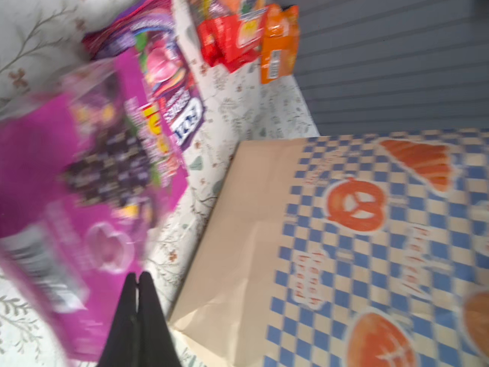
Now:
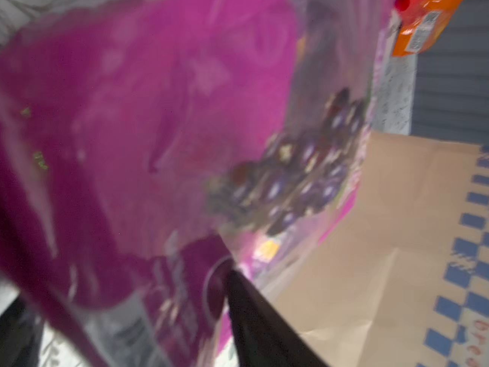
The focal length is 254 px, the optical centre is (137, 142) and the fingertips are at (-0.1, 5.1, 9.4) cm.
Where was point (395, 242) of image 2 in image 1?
[257, 217]
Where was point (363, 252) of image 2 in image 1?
[241, 230]
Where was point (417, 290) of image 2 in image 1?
[269, 245]
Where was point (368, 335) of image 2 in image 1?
[245, 289]
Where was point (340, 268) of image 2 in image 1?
[228, 246]
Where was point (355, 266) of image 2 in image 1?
[236, 242]
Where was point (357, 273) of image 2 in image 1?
[237, 246]
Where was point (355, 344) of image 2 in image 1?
[238, 299]
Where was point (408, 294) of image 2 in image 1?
[264, 251]
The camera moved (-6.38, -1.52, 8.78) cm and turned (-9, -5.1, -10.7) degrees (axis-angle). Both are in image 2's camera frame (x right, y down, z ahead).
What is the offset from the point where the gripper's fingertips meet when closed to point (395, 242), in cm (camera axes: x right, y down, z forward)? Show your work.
In image 1: (257, 217)
Lens distortion: small
Without the rotation = (257, 217) rotated by (9, 5.1, 10.7) degrees = (268, 201)
Parallax in x = 268 - 395 = -127 px
Pixels from centre = 268 - 137 = 131 px
Depth = (focal length · move right - pixels from centre · move ahead) / parallax = (254 · (-6.38) - 131 · 8.78) / (-127) = (-1620.52 - 1150.18) / (-127) = -2770.7 / (-127) = 21.8 cm
Right of the camera ≈ 22.2 cm
Down from the camera ≈ 8.0 cm
Offset = (right, down, depth) - fingertips = (22.2, 8.0, 21.8) - (-0.1, 5.1, 9.4) = (22.3, 2.9, 12.4) cm
Would the fingertips close on that exact spot? no
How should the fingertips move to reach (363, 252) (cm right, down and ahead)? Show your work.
In image 1: (241, 230)
Lens distortion: small
Without the rotation = (241, 230) rotated by (9, 5.1, 10.7) degrees = (248, 209)
Parallax in x = 248 - 363 = -115 px
Pixels from centre = 248 - 137 = 111 px
Depth = (focal length · move right - pixels from centre · move ahead) / parallax = (254 · (-6.38) - 111 · 8.78) / (-115) = (-1620.52 - 974.58) / (-115) = -2595.1 / (-115) = 22.6 cm
Right of the camera ≈ 20.2 cm
Down from the camera ≈ 9.2 cm
Offset = (right, down, depth) - fingertips = (20.2, 9.2, 22.6) - (-0.1, 5.1, 9.4) = (20.3, 4.1, 13.2) cm
Would the fingertips close on that exact spot? no
